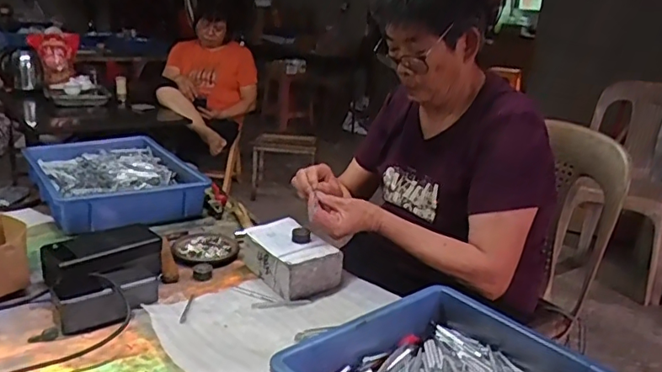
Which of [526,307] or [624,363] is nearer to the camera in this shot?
[526,307]

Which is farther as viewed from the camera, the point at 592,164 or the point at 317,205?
the point at 592,164

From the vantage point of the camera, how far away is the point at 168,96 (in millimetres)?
2099

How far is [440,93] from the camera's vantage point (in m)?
0.905

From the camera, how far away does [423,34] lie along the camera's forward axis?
811 millimetres

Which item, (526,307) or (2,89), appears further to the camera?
(2,89)

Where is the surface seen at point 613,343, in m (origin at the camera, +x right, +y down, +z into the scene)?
(0.808, 0.451, 1.566)

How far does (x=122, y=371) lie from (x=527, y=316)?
715 millimetres

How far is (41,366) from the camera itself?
0.623 m

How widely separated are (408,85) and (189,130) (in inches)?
55.70

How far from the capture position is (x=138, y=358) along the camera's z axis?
25.98 inches

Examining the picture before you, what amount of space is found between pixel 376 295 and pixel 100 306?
0.378m

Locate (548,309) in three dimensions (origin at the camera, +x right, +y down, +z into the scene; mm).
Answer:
(412, 234, 1038)

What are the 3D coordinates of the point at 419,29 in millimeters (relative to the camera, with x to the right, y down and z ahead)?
(130, -230, 807)

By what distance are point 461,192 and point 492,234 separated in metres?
0.098

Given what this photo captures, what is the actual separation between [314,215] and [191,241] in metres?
0.245

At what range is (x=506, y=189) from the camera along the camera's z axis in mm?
880

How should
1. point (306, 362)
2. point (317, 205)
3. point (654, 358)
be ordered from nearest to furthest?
point (306, 362) → point (317, 205) → point (654, 358)

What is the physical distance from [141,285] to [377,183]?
517mm

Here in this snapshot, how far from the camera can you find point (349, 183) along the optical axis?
117.4 centimetres

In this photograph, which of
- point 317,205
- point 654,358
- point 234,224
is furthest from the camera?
point 654,358

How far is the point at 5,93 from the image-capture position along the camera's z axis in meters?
2.095

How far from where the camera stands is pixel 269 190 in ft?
8.756
